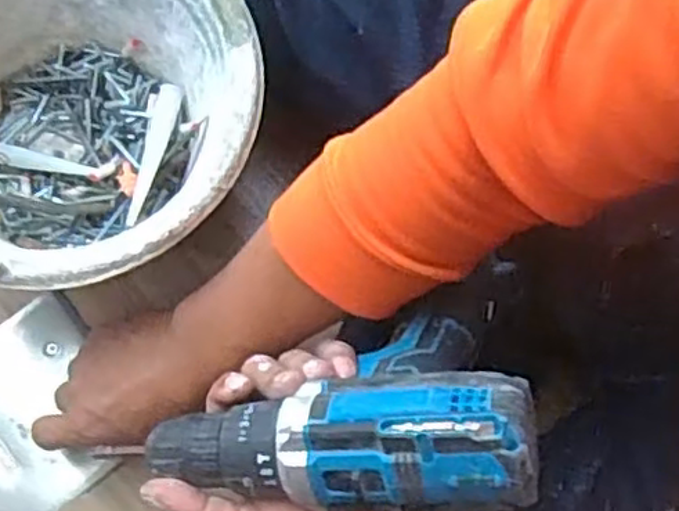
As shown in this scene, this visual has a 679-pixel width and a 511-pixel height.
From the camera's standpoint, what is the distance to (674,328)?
0.47m

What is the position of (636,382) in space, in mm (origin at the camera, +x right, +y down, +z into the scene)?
(160, 69, 475)

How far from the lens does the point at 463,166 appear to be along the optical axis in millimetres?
380

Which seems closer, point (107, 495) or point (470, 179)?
point (470, 179)

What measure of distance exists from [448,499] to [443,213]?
0.13m

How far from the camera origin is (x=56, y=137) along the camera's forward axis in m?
0.60

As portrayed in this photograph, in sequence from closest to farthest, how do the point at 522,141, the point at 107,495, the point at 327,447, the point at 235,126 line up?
the point at 522,141 → the point at 327,447 → the point at 235,126 → the point at 107,495

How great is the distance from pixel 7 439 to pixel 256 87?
29.5 centimetres

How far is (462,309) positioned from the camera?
0.50 m

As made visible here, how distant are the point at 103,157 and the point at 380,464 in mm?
322

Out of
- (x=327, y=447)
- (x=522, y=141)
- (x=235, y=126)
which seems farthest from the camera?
(x=235, y=126)

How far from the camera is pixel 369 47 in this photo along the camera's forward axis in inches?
19.32

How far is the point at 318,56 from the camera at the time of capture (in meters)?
0.49

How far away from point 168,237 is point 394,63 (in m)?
0.17

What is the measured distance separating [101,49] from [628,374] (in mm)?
410

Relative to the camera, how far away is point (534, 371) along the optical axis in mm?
488

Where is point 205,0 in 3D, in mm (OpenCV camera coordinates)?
(-81, -154, 501)

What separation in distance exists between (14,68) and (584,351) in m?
0.43

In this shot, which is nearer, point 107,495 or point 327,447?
point 327,447

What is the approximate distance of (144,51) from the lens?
1.932 feet

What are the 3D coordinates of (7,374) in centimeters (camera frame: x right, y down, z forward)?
(-23.1, 8.3, 56.0)

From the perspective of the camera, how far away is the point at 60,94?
0.60 metres

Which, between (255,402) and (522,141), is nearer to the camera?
(522,141)
